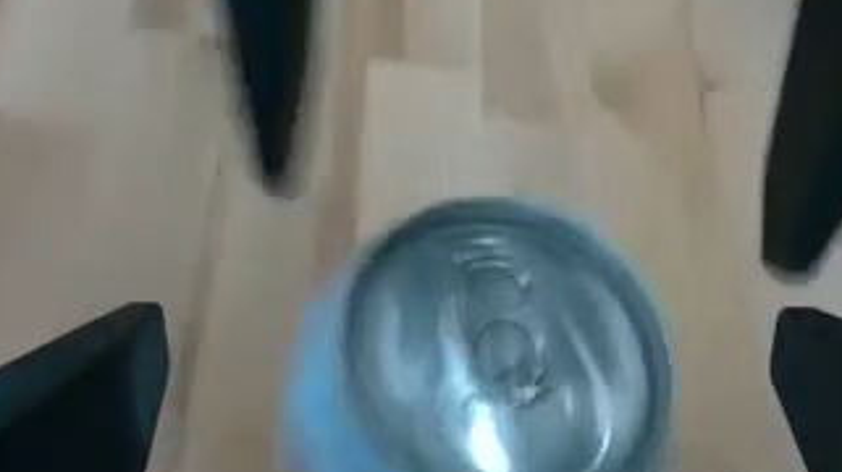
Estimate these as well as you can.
### does the red-and-white canned beverage seen at column 473, row 433 fall within 0.5 inches of gripper tips
no

